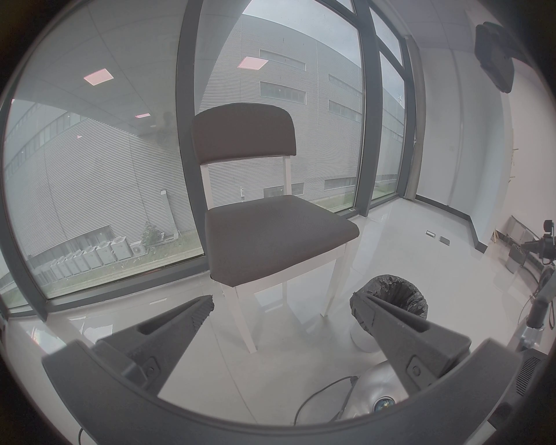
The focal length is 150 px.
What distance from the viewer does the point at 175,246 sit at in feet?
2.294

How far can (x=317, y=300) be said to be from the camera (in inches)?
24.78

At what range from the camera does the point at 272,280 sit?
0.277 m

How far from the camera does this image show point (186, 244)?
72.9 centimetres

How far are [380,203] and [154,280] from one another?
243.9 centimetres

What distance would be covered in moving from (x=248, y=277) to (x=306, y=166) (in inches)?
37.02

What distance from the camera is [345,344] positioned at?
43.3cm

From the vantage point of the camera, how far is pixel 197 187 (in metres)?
0.506

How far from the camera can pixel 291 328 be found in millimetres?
513

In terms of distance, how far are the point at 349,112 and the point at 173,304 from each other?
1802mm

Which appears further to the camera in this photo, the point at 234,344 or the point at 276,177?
the point at 276,177

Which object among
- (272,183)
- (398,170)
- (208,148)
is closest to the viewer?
(208,148)

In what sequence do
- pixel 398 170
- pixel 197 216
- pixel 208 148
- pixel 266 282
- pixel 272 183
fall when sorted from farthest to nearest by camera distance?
pixel 398 170
pixel 272 183
pixel 197 216
pixel 208 148
pixel 266 282

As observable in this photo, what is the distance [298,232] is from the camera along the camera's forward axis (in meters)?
0.335

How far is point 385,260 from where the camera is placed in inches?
32.75

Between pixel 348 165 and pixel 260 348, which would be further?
pixel 348 165

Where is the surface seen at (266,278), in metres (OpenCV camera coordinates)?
(-0.023, 0.101, 0.266)

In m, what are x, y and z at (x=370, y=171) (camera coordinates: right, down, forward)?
(0.871, -0.500, 1.259)

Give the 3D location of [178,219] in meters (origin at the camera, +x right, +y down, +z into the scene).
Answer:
(-0.502, -0.022, 0.660)

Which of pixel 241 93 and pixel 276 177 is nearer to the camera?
pixel 241 93

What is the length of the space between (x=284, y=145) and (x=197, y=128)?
0.998ft

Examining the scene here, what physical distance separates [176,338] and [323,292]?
2.403 feet

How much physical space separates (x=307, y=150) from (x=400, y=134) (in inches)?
79.51
